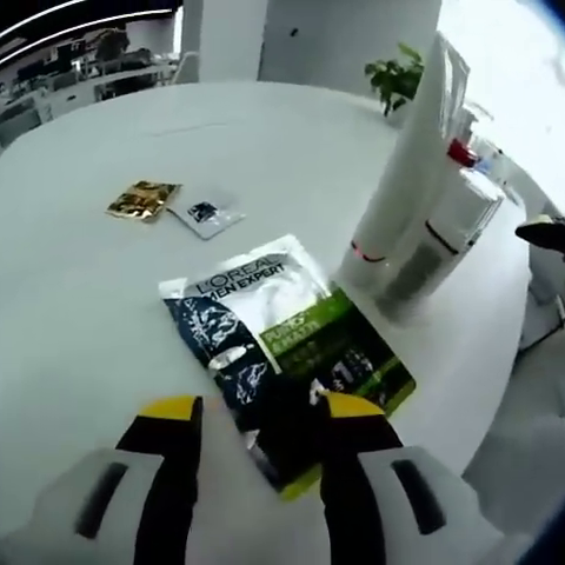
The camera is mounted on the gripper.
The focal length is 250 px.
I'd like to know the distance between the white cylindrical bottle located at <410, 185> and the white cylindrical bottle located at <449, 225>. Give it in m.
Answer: about 0.032m
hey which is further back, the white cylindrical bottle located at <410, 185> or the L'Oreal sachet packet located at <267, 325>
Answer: the L'Oreal sachet packet
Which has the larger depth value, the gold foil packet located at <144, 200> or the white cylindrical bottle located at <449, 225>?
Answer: the gold foil packet
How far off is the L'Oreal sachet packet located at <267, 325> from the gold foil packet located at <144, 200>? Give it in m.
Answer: about 0.181m
